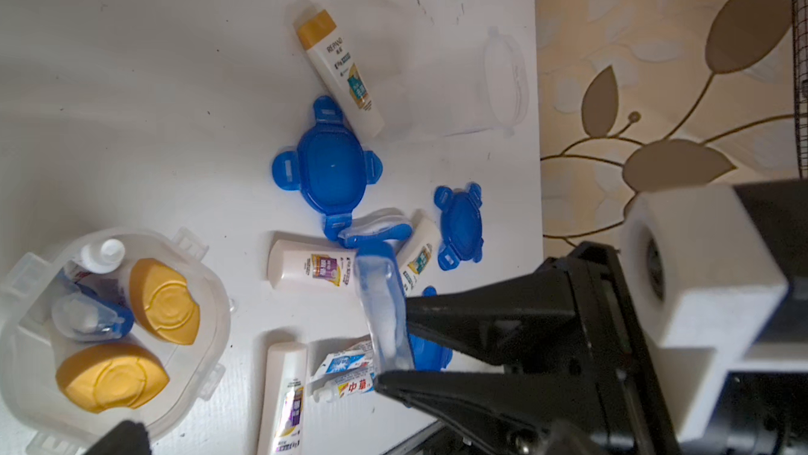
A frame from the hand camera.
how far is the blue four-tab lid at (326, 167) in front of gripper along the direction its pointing 11.8 in.
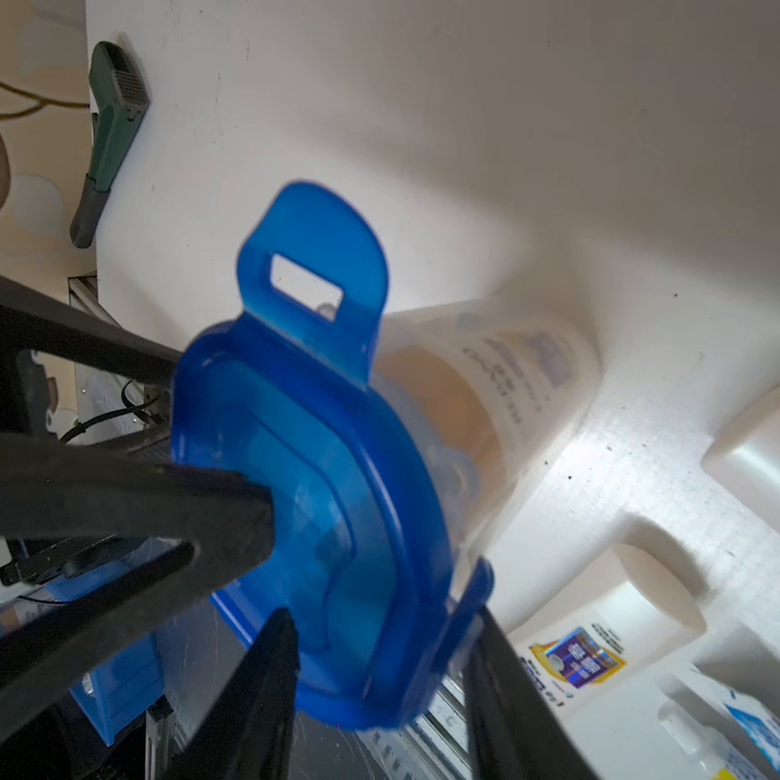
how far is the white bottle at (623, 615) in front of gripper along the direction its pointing 2.1 in.
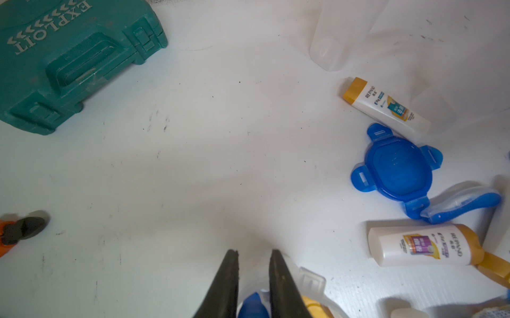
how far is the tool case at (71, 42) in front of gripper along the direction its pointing 8.9 in.
